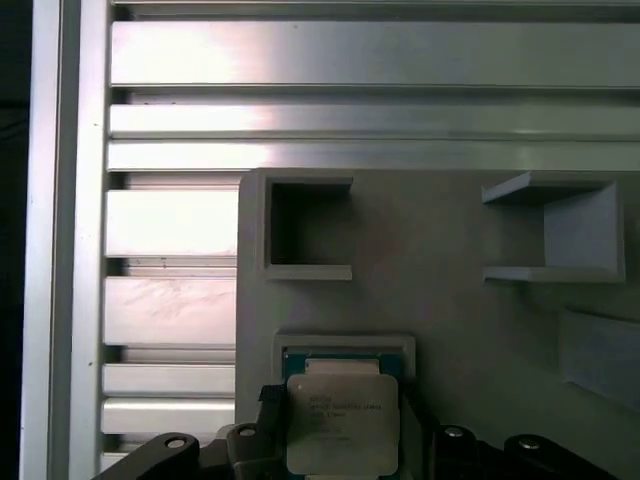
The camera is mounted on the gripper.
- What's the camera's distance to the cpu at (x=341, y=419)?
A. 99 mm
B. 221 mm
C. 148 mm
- C
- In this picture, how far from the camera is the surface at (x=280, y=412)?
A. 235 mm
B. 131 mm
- B
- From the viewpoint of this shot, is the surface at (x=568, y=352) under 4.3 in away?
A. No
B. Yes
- A
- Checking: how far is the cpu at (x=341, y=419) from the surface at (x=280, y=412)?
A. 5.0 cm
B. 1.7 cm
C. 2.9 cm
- C
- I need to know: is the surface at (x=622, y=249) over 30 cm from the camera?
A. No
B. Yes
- A
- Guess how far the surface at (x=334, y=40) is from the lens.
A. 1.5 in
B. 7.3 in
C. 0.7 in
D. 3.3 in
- B
